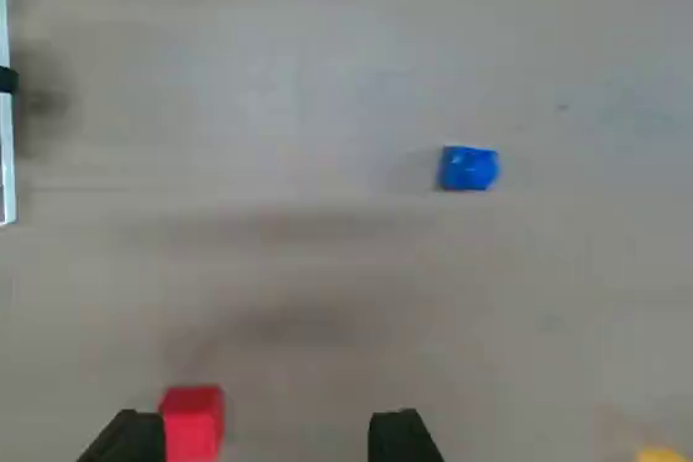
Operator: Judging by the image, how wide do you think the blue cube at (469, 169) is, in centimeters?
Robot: 3.5 centimeters
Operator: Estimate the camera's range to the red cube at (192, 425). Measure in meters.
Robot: 0.391 meters
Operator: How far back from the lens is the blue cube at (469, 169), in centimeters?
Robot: 36.6 centimeters
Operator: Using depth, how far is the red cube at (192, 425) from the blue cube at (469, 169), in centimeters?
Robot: 30.0 centimeters
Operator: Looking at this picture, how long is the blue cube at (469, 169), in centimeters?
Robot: 5.0 centimeters
